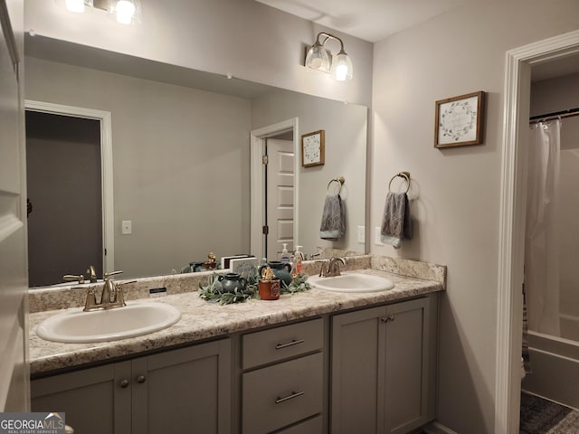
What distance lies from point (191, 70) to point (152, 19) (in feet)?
0.88

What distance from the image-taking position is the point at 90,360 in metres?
1.13

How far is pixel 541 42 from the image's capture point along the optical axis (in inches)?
68.9

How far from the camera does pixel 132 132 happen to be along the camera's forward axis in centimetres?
174

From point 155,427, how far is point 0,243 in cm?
113

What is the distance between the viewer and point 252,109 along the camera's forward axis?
210cm

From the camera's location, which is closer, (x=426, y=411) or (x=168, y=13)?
(x=168, y=13)

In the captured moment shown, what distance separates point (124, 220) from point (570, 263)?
312 cm

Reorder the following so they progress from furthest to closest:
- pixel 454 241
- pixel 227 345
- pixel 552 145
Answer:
pixel 552 145 → pixel 454 241 → pixel 227 345

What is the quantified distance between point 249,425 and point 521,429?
1.76 metres

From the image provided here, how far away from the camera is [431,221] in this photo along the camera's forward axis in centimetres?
224

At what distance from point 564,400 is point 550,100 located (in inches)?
86.5

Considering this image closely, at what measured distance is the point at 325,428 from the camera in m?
1.73

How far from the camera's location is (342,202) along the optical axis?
2.54 meters

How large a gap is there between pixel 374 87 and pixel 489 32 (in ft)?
2.55

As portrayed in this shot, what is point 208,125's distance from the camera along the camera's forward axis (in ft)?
6.49

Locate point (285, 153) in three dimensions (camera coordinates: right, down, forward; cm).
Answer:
(-3, -40, 233)

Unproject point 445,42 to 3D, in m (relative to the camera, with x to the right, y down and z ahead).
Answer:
(0.89, -1.00, 2.14)

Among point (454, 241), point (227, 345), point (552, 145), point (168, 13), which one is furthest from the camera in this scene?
point (552, 145)

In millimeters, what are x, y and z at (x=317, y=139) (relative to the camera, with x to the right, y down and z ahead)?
(179, -501, 2420)

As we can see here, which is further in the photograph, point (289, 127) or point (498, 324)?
point (289, 127)

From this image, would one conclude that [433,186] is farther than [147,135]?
Yes

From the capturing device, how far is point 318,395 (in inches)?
66.7
